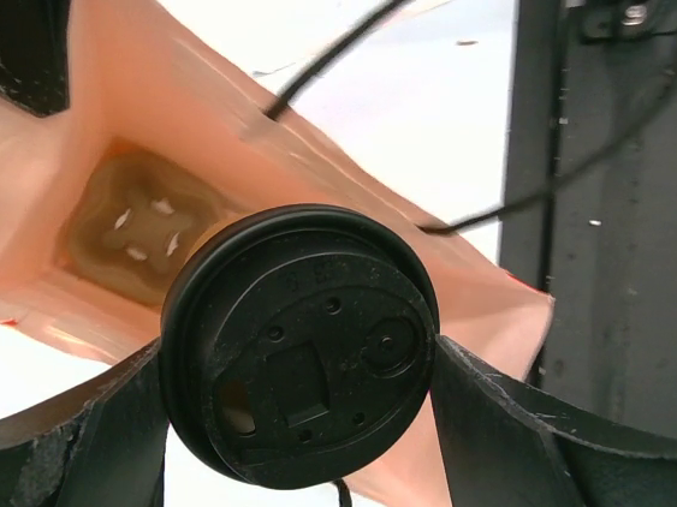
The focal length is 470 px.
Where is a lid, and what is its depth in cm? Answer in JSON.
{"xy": [300, 361], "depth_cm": 12.8}
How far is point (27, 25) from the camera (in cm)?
13.4
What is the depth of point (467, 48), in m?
0.424
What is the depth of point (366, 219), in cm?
13.9
